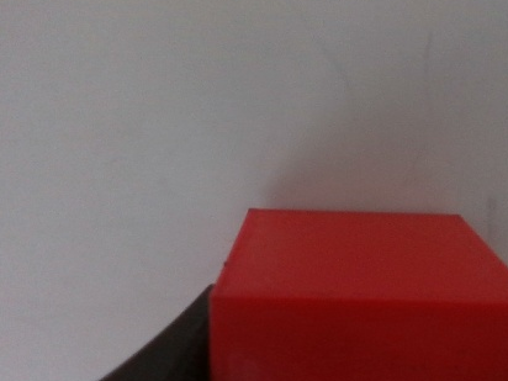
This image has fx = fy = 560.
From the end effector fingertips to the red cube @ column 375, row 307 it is 3.6 cm.
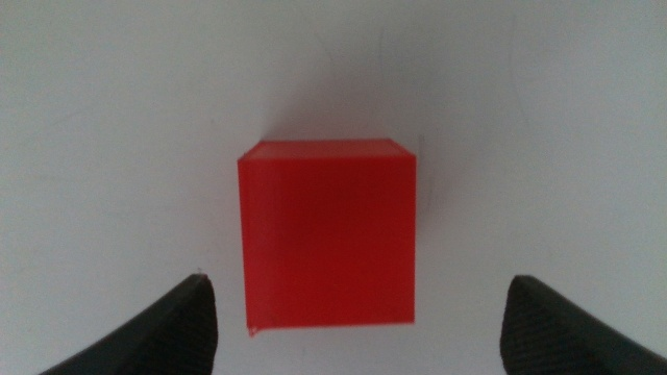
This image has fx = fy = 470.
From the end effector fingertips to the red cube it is 2.2 cm.
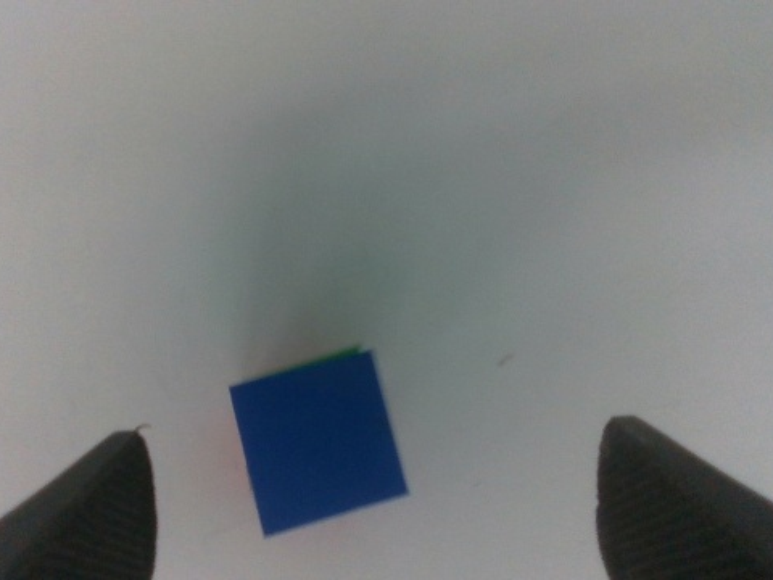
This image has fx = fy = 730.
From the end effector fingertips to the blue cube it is 12.9 cm.
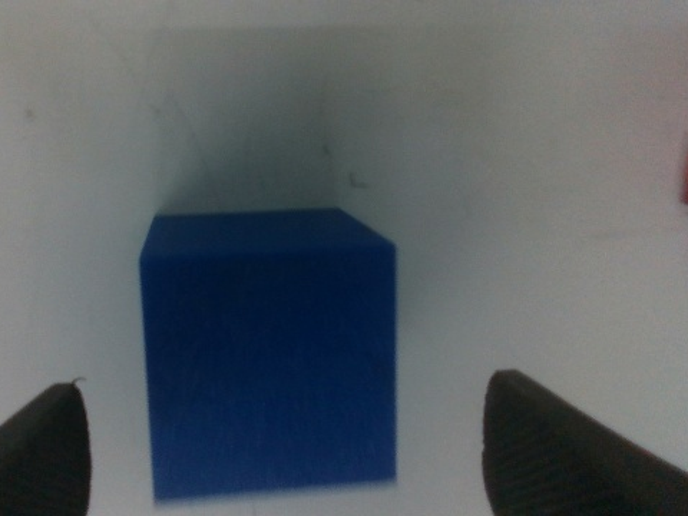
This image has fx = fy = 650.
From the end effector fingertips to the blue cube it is 1.3 cm.
